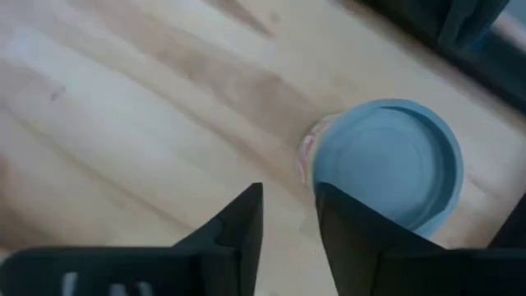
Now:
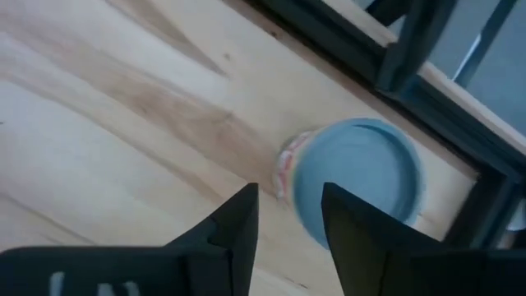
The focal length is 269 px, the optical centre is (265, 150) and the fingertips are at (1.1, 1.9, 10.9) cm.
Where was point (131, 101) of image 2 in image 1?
[178, 66]
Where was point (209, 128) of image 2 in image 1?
[255, 92]
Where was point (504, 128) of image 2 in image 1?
out of view
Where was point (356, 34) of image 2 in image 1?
out of view
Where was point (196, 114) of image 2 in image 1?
[241, 79]
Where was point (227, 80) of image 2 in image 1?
[272, 42]
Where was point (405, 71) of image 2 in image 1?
[476, 21]
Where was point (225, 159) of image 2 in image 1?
[269, 123]
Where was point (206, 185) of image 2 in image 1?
[250, 149]
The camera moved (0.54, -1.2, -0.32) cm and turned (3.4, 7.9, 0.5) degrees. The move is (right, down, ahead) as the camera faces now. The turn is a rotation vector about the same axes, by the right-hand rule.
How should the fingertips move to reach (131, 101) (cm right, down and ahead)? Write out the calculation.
In image 1: (178, 66)
Lens distortion: small
Without the rotation = (178, 66) rotated by (-3.4, -7.9, -0.5) degrees = (136, 80)
Disparity in y = 80 - 101 = -21 px
Pixels from centre = 80 - 150 = -70 px
Depth = (focal length * move down - pixels from centre * move ahead) / disparity = (269 * (-1.2) - (-70) * (-0.32)) / (-21) = (-322.8 - 22.4) / (-21) = -345.2 / (-21) = 16.4 cm
Right of the camera = (x - centre x) * depth / focal length = (131 - 265) * 16.4 / 269 = -8.2 cm
Down from the camera = (y - centre y) * depth / focal length = (101 - 150) * 16.4 / 269 = -3.0 cm
Offset = (right, down, depth) - fingertips = (-8.2, -3.0, 16.4) - (1.1, 1.9, 10.9) = (-9.3, -4.9, 5.5) cm
Between the fingers? no
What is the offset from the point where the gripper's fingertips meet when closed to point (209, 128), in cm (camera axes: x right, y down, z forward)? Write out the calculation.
In image 1: (255, 92)
Lens distortion: small
Without the rotation = (255, 92) rotated by (-3.4, -7.9, -0.5) degrees = (217, 108)
Disparity in y = 108 - 128 = -20 px
Pixels from centre = 108 - 150 = -42 px
Depth = (focal length * move down - pixels from centre * move ahead) / disparity = (269 * (-1.2) - (-42) * (-0.32)) / (-20) = (-322.8 - 13.44) / (-20) = -336.24 / (-20) = 16.8 cm
Right of the camera = (x - centre x) * depth / focal length = (209 - 265) * 16.8 / 269 = -3.5 cm
Down from the camera = (y - centre y) * depth / focal length = (128 - 150) * 16.8 / 269 = -1.4 cm
Offset = (right, down, depth) - fingertips = (-3.5, -1.4, 16.8) - (1.1, 1.9, 10.9) = (-4.6, -3.3, 5.9) cm
Between the fingers? no
